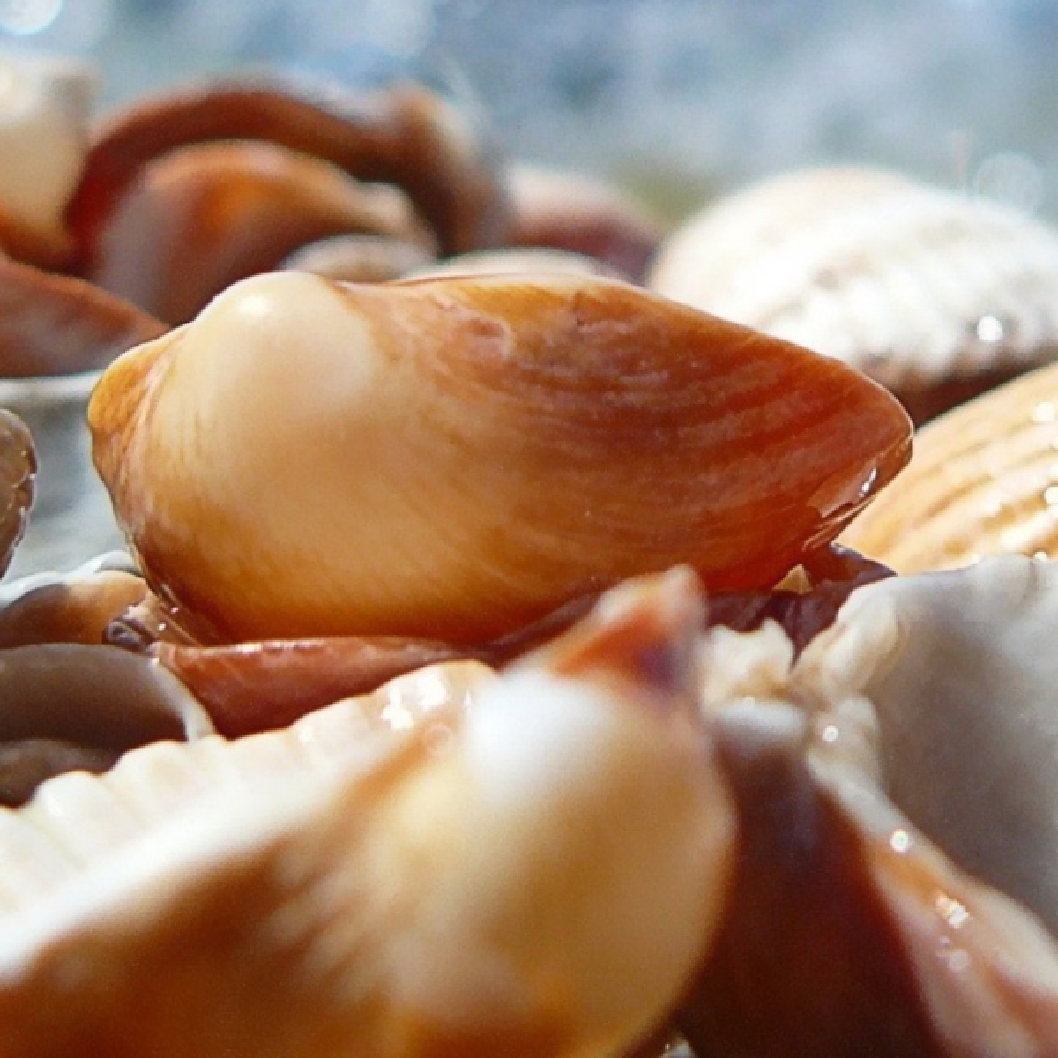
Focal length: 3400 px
Length of the seashell at (469, 450) (longest side)?
A. 2.6 cm
B. 1.5 cm
A
closest to cam between the seashell at (469, 450) and the white seashell at (898, 279)?
A. the white seashell
B. the seashell
B
